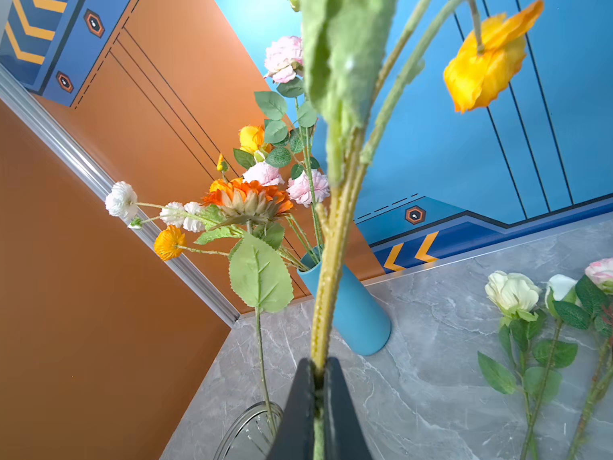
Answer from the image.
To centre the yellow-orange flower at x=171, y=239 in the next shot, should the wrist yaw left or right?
left
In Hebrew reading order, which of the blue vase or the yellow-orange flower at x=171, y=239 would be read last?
the yellow-orange flower
